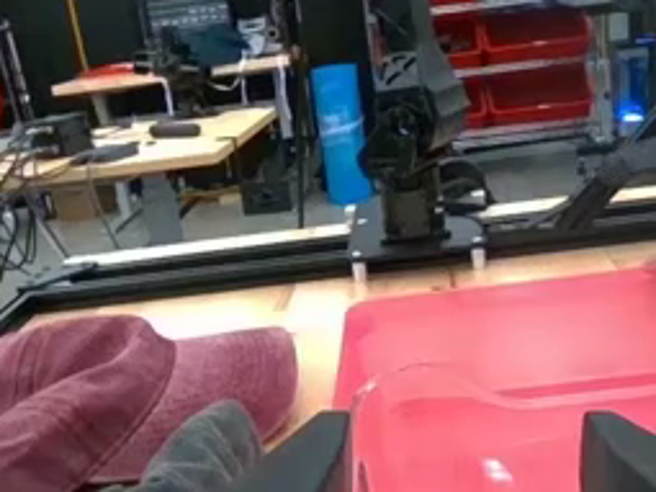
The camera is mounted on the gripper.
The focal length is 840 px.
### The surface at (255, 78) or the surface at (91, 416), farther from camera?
As for the surface at (255, 78) and the surface at (91, 416), the farther away is the surface at (255, 78).

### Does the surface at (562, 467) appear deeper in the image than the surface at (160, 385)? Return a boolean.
False

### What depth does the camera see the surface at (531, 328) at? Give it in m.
Along the camera's viewing axis, the surface at (531, 328) is 0.443 metres out.

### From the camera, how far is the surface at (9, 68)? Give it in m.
The camera is separated from the surface at (9, 68) by 3.721 metres.

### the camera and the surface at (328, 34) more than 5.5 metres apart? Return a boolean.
False

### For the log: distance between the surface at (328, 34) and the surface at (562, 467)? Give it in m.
The surface at (562, 467) lies at a distance from the surface at (328, 34) of about 3.236 metres.

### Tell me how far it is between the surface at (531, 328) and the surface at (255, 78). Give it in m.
The straight-line distance between the surface at (531, 328) and the surface at (255, 78) is 2.962 metres.

